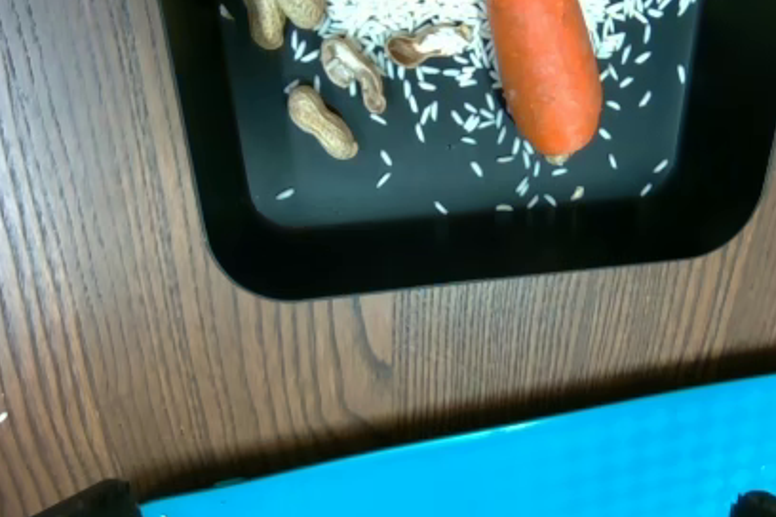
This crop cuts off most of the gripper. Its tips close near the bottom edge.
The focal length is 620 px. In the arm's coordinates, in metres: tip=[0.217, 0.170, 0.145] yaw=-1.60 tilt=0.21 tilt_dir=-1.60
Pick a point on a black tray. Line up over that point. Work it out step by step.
Black tray: at (354, 238)
Going straight down, the gripper lands at: (348, 211)
Offset right in the picture ≈ 0.001 m
Offset up in the picture ≈ -0.009 m
Picture right, in the arm's axes = (cos(yaw), sin(yaw)) = (cos(-1.60), sin(-1.60)) = (-0.029, -1.000)
Picture up, in the arm's axes = (-sin(yaw), cos(yaw)) = (1.000, -0.029)
Move = offset right * picture right + offset up * picture up = 0.001 * (-0.029, -1.000) + (-0.009) * (1.000, -0.029) = (-0.009, -0.001) m
Goal = tip + move = (0.217, 0.170) + (-0.009, -0.001) = (0.208, 0.169) m
Length of the move = sqrt((-0.009)^2 + (-0.001)^2) = 0.009 m
Already lined up (within 0.02 m)? 0.009 < 0.02, so yes
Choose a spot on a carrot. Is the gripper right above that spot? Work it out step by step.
Carrot: at (541, 35)
Going straight down, the gripper lands at: (348, 211)
Offset right in the picture ≈ 0.058 m
Offset up in the picture ≈ 0.062 m
Picture right, in the arm's axes = (cos(yaw), sin(yaw)) = (cos(-1.60), sin(-1.60)) = (-0.029, -1.000)
Picture up, in the arm's axes = (-sin(yaw), cos(yaw)) = (1.000, -0.029)
Move = offset right * picture right + offset up * picture up = 0.058 * (-0.029, -1.000) + 0.062 * (1.000, -0.029) = (0.060, -0.060) m
Goal = tip + move = (0.217, 0.170) + (0.060, -0.060) = (0.277, 0.110) m
Length of the move = sqrt(0.060^2 + (-0.060)^2) = 0.085 m
Lined up (within 0.02 m)? 0.085 >= 0.02, so no
